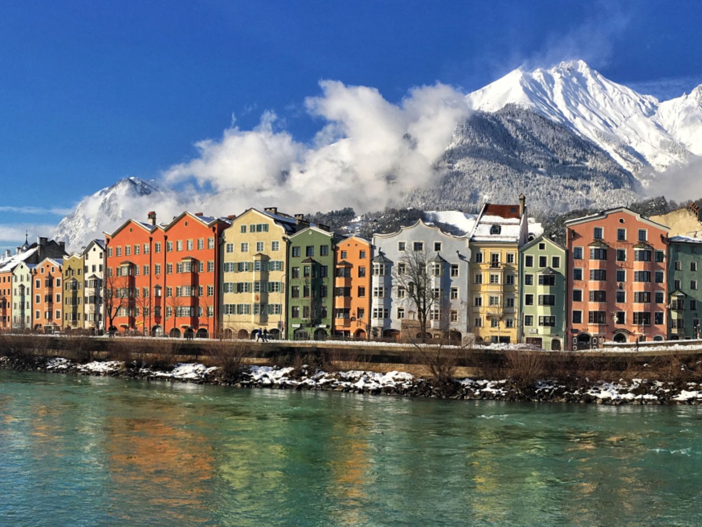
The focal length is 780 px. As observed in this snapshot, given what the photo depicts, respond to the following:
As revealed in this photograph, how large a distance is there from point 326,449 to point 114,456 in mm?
9955

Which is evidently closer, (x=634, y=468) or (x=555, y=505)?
(x=555, y=505)

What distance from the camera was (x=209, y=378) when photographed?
70.0 metres

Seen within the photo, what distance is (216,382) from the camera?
69.0 meters

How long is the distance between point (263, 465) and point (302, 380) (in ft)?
104

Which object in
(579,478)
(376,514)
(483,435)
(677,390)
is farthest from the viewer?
(677,390)

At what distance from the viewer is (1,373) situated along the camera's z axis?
7824 centimetres

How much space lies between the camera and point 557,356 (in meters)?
62.9

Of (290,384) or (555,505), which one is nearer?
(555,505)

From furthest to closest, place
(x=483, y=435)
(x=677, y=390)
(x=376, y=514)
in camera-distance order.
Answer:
(x=677, y=390) > (x=483, y=435) > (x=376, y=514)

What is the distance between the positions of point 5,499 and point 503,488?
18.7 metres

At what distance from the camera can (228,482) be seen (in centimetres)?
3145

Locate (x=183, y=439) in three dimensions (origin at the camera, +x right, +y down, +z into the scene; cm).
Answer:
(-868, 913, 4063)

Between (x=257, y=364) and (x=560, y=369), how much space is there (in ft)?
90.4

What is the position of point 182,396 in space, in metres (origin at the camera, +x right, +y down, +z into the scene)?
(-12.68, 10.03, 59.20)

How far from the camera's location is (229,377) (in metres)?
68.7

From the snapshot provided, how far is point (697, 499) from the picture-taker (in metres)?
28.9

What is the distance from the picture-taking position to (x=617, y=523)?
1027 inches

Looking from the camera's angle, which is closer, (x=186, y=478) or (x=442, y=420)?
(x=186, y=478)

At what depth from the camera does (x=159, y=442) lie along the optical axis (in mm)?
40039

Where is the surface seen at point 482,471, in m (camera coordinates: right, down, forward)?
(5.65, 8.90, 33.18)

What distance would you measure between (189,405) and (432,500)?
28.9 meters

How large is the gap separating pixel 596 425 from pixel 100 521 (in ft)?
96.8
